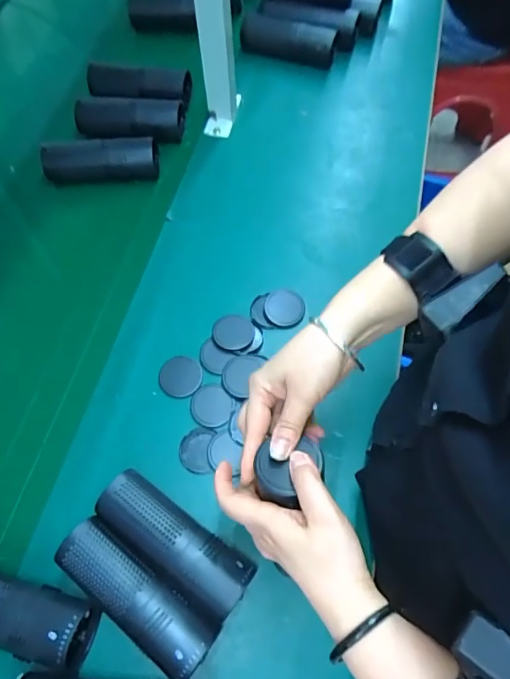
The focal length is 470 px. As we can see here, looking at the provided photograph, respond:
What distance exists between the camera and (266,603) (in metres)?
0.459

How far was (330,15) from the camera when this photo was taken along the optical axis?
80.1 centimetres

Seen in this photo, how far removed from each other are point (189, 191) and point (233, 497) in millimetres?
495

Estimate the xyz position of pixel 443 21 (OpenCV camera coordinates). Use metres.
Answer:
(0.415, -0.699, 1.042)

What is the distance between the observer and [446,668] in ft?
0.896

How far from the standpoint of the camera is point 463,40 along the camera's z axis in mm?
1108

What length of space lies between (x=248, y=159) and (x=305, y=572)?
593 millimetres

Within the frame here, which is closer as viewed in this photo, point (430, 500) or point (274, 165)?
point (430, 500)

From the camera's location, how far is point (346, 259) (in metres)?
0.656

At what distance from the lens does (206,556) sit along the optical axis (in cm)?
43.5

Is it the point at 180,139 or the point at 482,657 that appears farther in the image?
the point at 180,139

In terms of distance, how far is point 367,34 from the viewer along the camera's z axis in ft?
2.857

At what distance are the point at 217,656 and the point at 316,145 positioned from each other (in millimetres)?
677

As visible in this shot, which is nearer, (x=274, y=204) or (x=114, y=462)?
(x=114, y=462)

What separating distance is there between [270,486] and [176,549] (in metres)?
0.145

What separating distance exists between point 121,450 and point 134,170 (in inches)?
16.31

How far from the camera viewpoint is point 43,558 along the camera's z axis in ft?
1.600

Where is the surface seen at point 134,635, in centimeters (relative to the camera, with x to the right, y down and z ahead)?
(-10.5, 25.8, 41.4)

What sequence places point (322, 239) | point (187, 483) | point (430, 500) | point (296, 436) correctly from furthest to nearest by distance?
point (322, 239) → point (187, 483) → point (296, 436) → point (430, 500)

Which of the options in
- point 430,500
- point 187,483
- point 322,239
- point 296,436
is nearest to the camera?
point 430,500

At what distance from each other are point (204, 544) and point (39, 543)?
18.7 centimetres

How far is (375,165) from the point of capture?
712 millimetres

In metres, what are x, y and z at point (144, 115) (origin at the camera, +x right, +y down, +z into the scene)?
(-0.170, -0.344, 0.726)
